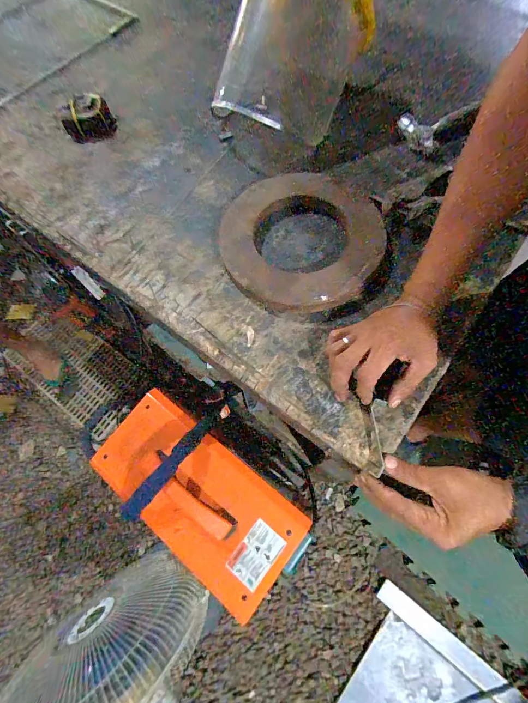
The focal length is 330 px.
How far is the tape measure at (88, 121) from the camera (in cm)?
60.1
